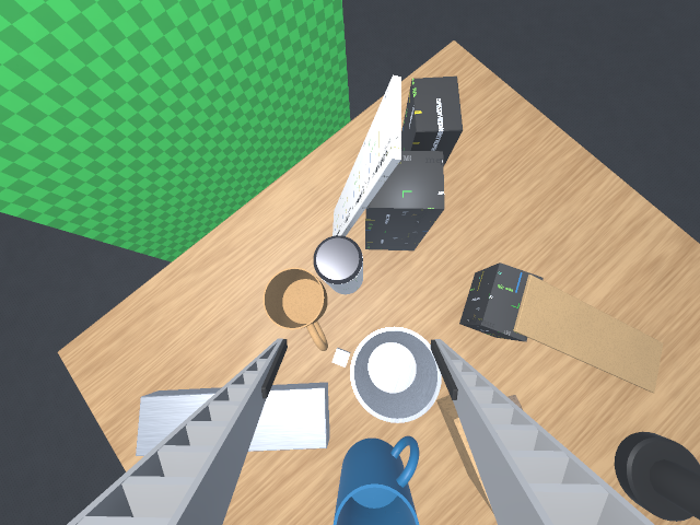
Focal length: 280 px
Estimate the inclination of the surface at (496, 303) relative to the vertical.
90 deg
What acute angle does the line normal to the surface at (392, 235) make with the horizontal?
0 deg
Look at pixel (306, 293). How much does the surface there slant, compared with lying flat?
0 deg
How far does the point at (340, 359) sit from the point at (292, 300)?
11 cm
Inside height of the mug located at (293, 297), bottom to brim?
7 cm
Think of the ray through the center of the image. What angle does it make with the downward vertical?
12 deg
